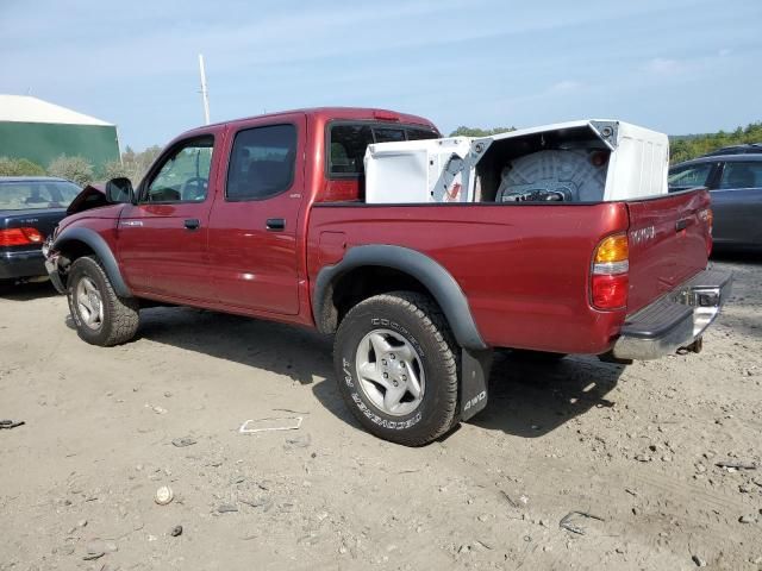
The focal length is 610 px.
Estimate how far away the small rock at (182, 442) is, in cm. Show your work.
Endpoints: (172, 444), (196, 440)
Actual size ≈ 14.3 cm
Size in the image = √((196 - 172)² + (444 - 440)²) = 24 px
Depth = focal length × actual size / size in the image = 610 × 14.3 / 24 = 363.5 cm
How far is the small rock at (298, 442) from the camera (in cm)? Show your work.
Endpoints: (286, 443), (311, 440)
Actual size ≈ 14.6 cm
Size in the image = √((311 - 286)² + (443 - 440)²) = 25 px
Depth = focal length × actual size / size in the image = 610 × 14.6 / 25 = 356.2 cm
